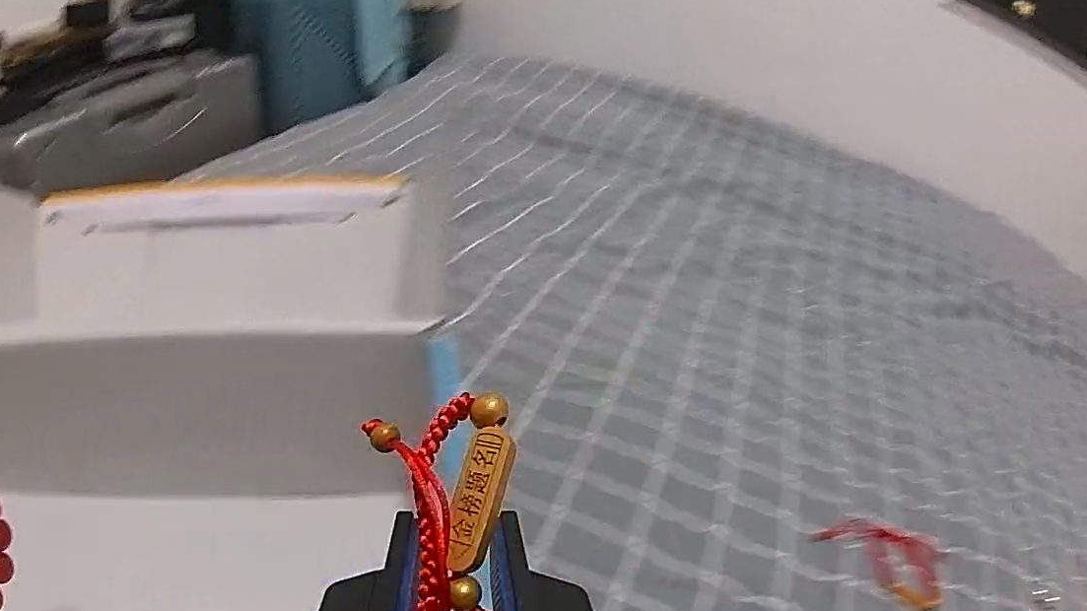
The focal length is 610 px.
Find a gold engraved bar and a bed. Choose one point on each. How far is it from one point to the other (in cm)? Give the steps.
Gold engraved bar: pixel (481, 502), depth ≈ 11.6 cm
Bed: pixel (791, 334), depth ≈ 56.8 cm
Gap across the image ≈ 34.7 cm
Depth gap = 56.8 - 11.6 = 45.2 cm
Total distance = √(gap across the image² + depth gap²) = √(34.7² + 45.2²) = 57.0 cm
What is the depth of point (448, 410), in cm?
13.2
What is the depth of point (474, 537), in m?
0.11
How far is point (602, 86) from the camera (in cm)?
102.3
